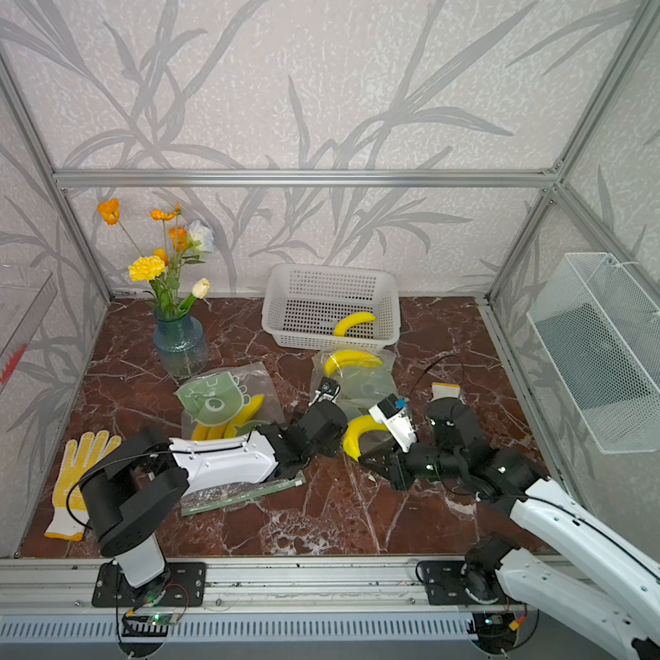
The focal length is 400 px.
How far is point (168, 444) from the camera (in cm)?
49.0
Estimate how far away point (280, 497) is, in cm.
86.0
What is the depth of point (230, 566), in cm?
78.4
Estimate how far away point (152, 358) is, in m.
1.090
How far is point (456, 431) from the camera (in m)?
0.592
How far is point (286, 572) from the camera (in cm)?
77.2
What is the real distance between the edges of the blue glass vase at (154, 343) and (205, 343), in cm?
12.1
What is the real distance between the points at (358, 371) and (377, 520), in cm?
33.5
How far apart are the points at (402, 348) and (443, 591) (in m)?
0.568
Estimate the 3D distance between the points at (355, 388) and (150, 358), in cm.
54.8
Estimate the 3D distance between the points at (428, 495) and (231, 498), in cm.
41.9
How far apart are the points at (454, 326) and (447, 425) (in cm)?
63.9
